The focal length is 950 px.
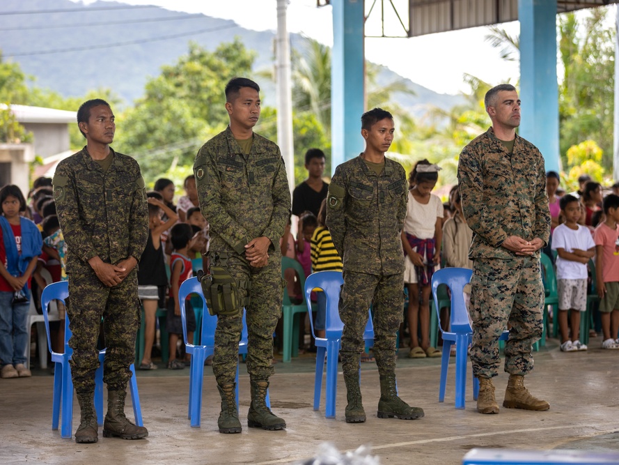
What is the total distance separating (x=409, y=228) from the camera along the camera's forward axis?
900cm

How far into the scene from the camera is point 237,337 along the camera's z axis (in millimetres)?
5666

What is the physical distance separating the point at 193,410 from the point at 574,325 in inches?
186

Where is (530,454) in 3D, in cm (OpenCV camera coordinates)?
(58, 58, 248)

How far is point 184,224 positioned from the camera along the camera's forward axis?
29.4 ft

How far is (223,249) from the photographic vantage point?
5.66m

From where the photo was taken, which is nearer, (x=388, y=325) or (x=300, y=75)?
(x=388, y=325)

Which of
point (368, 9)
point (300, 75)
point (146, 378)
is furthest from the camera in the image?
point (300, 75)

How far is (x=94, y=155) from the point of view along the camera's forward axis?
18.2 feet

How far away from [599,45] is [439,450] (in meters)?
27.9

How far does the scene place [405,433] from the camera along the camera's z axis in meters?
5.59

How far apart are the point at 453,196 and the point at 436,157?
28417 millimetres

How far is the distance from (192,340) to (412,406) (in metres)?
3.12

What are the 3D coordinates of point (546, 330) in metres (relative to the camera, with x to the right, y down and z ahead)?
(2.55, 1.05, 10.25)

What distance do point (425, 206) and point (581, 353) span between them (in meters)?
2.05

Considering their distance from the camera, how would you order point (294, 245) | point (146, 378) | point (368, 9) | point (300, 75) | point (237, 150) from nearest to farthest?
point (237, 150) < point (146, 378) < point (294, 245) < point (368, 9) < point (300, 75)

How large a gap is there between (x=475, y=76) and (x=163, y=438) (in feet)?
96.1

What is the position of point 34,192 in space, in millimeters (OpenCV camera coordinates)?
(-3137, -461, 10892)

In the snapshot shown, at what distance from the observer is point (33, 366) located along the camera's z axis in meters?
8.86

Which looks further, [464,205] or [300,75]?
[300,75]

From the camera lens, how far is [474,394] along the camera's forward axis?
6.85 metres

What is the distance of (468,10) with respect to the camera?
53.8 feet

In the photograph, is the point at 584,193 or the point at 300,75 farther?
the point at 300,75
